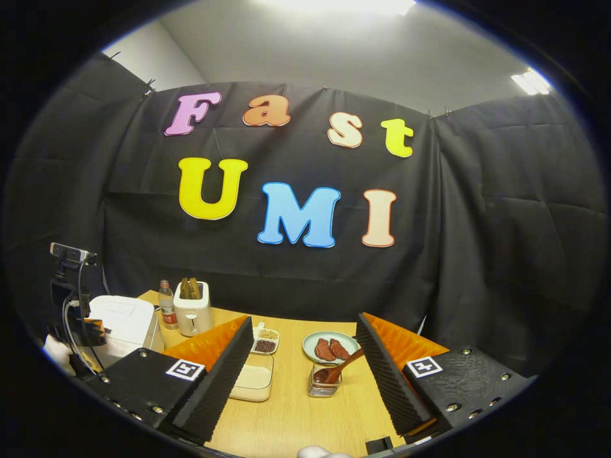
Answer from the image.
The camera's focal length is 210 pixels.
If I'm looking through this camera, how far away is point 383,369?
Point 383,369 sits about 78 millimetres away.
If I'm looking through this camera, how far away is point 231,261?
Point 231,261 sits about 848 millimetres away.
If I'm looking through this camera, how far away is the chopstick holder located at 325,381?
The chopstick holder located at 325,381 sits about 357 millimetres away.
